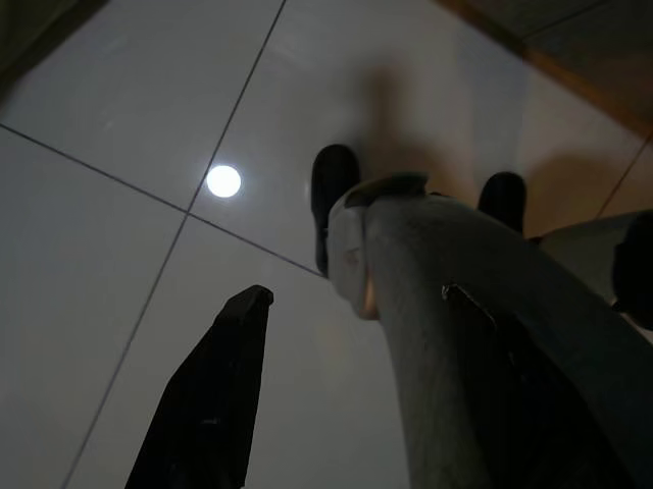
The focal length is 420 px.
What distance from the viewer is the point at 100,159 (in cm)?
59.5

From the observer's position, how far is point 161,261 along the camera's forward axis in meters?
0.632

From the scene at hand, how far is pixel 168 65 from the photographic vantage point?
1.900 ft

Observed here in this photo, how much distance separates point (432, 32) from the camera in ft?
1.947

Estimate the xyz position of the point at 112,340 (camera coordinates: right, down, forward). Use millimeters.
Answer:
(-338, 159, 646)

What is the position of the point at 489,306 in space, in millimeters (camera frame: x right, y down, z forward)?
(36, 15, 94)

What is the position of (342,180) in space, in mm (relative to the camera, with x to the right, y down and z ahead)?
(18, -86, 608)

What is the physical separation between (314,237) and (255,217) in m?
0.097

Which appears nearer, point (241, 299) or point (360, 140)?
point (241, 299)

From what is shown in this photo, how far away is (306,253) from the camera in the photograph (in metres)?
0.653

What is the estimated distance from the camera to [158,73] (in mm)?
580

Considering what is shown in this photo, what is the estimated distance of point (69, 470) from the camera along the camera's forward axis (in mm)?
680

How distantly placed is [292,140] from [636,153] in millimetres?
553

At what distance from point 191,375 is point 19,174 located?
0.666m

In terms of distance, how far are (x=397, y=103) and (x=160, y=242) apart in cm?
41.0

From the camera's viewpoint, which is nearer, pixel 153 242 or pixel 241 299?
pixel 241 299

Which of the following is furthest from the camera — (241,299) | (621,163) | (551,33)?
(621,163)

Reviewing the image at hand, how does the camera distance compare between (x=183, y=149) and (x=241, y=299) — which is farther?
(x=183, y=149)

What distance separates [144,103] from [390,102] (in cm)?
35.2

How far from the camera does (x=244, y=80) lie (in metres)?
0.593

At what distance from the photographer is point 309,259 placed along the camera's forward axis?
656mm

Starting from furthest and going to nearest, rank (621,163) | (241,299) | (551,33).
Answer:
(621,163) > (551,33) > (241,299)

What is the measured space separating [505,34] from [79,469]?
37.72 inches
